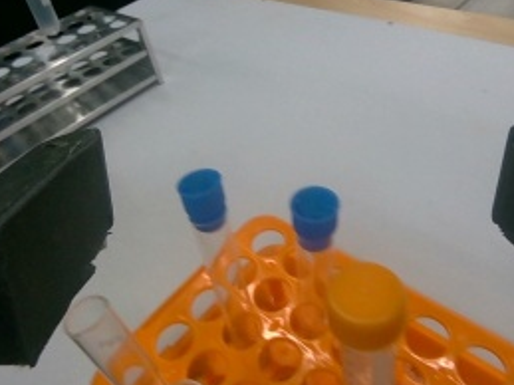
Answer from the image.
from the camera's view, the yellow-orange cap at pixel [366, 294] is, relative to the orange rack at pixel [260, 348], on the right.
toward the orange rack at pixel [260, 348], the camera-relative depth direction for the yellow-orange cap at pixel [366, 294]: farther
